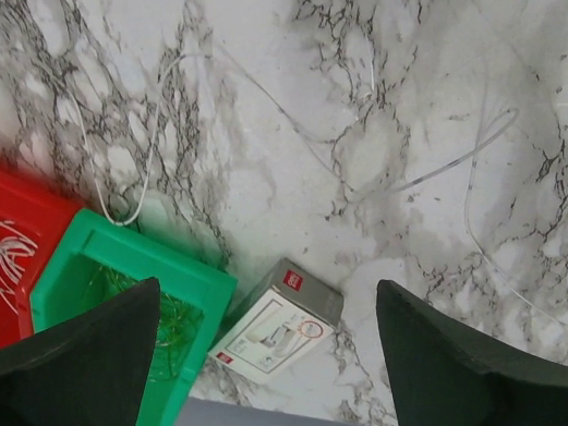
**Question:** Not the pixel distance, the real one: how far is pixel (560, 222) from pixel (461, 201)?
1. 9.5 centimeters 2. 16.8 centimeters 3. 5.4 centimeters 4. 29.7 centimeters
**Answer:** 3

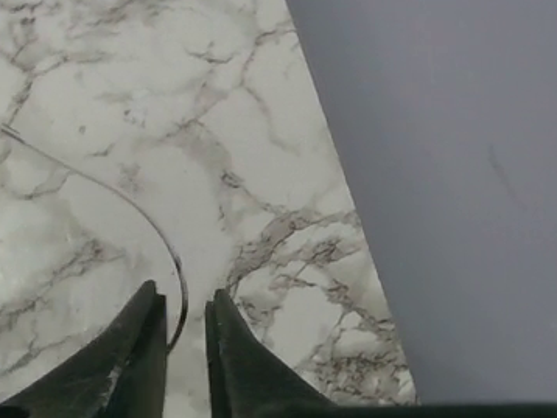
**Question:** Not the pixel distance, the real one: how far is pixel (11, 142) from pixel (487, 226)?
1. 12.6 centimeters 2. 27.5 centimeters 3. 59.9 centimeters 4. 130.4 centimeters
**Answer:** 2

